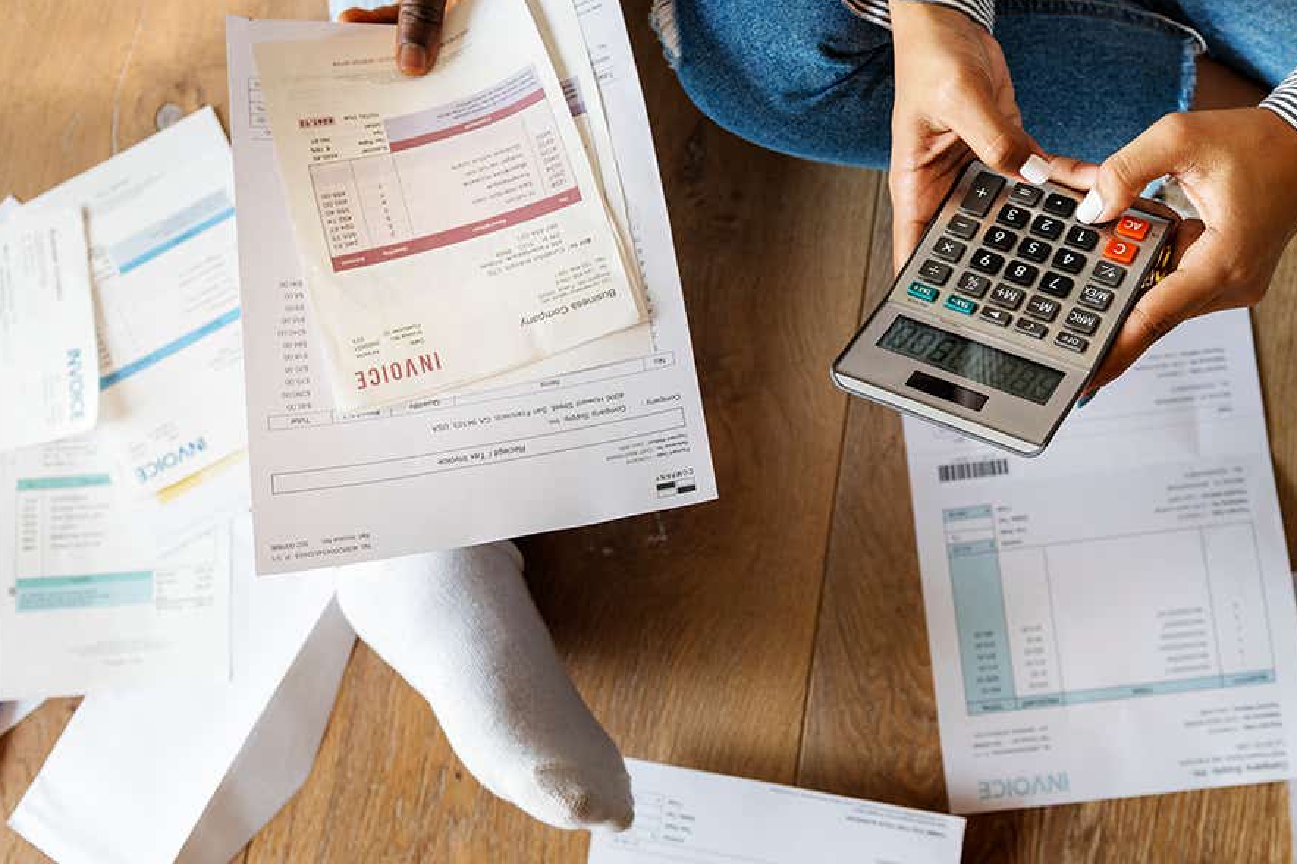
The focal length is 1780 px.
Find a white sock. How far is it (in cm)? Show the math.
Pixel: (492, 679)
Endpoints: (391, 561), (616, 829)
Size in pixels = √((616 - 391)² + (829 - 561)²) = 350 px
Real size ≈ 19.8 cm
Distance from the camera = focal length · real size / size in pixels = 1780 · 19.8 / 350 = 100.7 cm
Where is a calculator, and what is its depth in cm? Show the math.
Pixel: (1004, 307)
Endpoints: (872, 399), (1158, 207)
Size in pixels = √((1158 - 872)² + (399 - 207)²) = 344 px
Real size ≈ 16.5 cm
Distance from the camera = focal length · real size / size in pixels = 1780 · 16.5 / 344 = 85.4 cm
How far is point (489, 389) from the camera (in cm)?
92.5
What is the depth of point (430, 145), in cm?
94.1
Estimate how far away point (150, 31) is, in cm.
120.6
